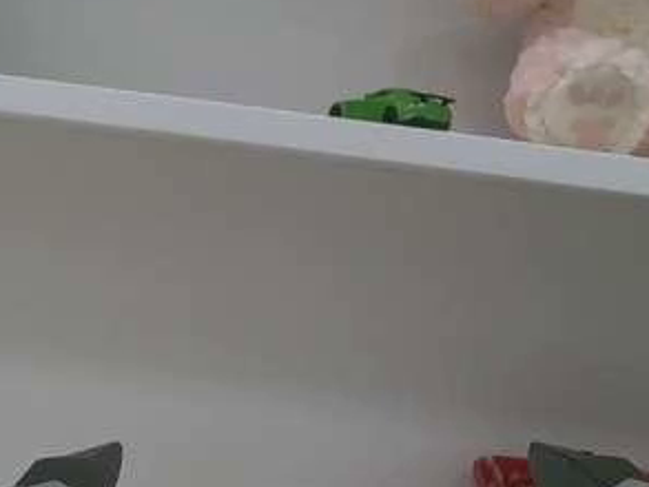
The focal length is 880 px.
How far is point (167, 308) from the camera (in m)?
0.692
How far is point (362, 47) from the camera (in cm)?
66.6
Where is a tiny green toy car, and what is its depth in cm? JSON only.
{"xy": [393, 109], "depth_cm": 48.3}
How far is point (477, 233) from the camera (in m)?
0.681
